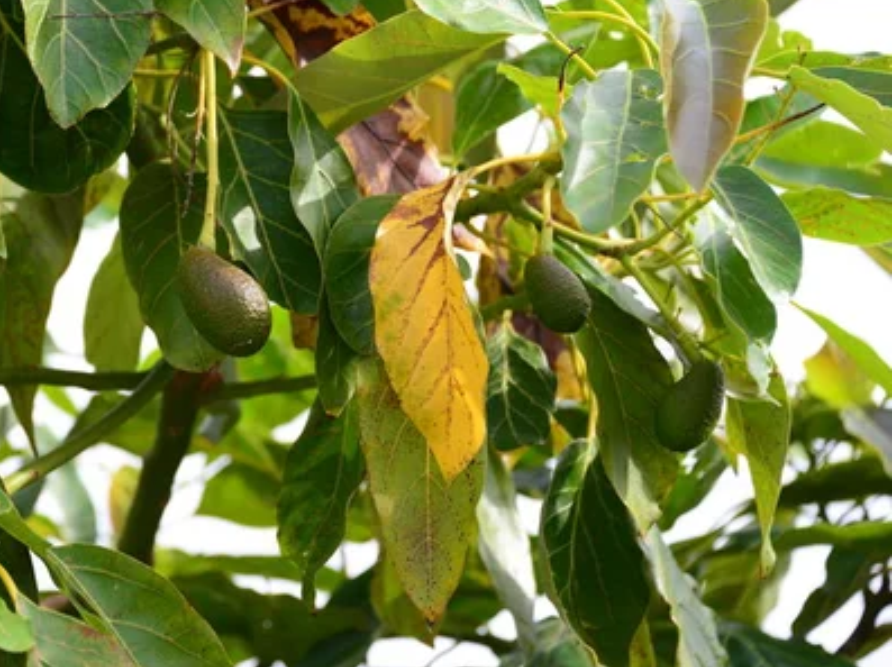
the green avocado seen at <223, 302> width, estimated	0.04 m
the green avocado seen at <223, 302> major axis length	0.07 m
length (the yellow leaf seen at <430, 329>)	0.16 m
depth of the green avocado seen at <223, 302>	1.76 m
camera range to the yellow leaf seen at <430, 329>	1.73 m
